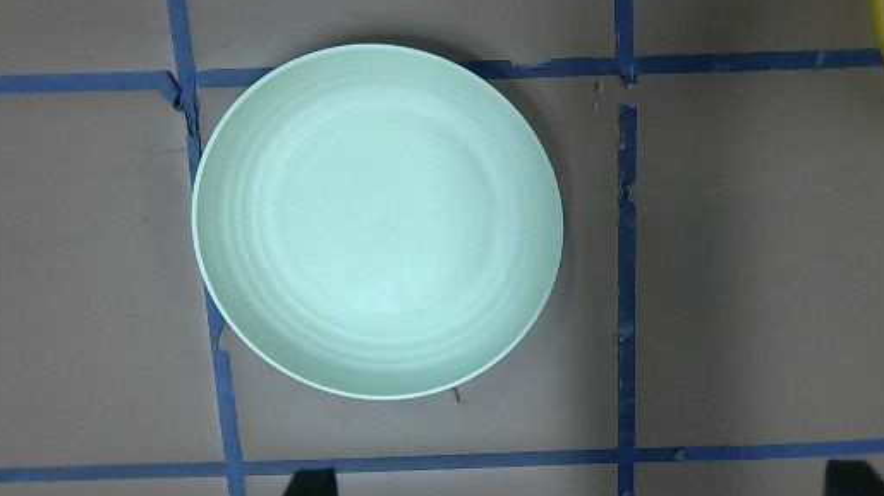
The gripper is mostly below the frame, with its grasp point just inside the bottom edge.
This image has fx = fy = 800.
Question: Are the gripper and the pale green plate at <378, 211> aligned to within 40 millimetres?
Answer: no

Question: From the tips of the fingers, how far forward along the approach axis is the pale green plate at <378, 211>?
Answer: 29.2 centimetres

